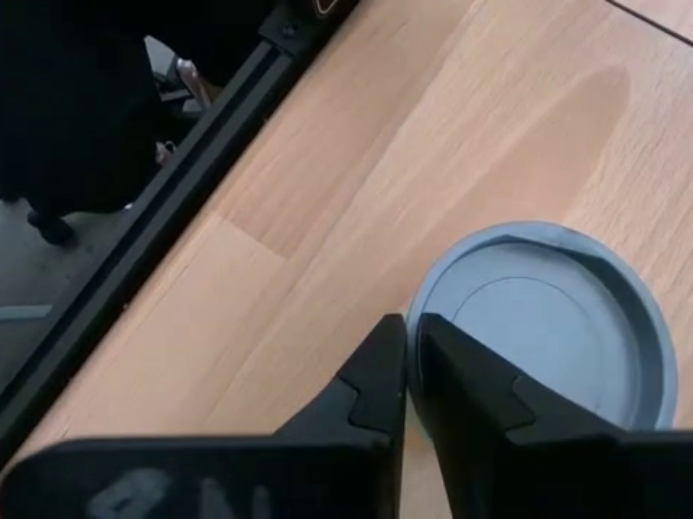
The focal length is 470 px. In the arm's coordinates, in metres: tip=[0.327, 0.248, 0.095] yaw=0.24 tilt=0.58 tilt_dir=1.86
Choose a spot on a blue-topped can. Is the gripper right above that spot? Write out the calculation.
Blue-topped can: pixel (547, 325)
Spot straight below the gripper: (407, 346)
Error right in the picture ≈ 0.030 m
Error up in the picture ≈ 0.003 m
Picture right, in the arm's axes = (cos(yaw), sin(yaw)) = (cos(0.24), sin(0.24)) = (0.971, 0.238)
Picture up, in the arm's axes = (-sin(yaw), cos(yaw)) = (-0.238, 0.971)
Move = error right × picture right + error up × picture up = 0.030 × (0.971, 0.238) + 0.003 × (-0.238, 0.971) = (0.028, 0.010) m
Goal = tip + move = (0.327, 0.248) + (0.028, 0.010) = (0.355, 0.258) m
Distance to move = √(0.028² + 0.010²) = 0.030 m
Lined up (within 0.02 m)? 0.030 ≥ 0.02, so no
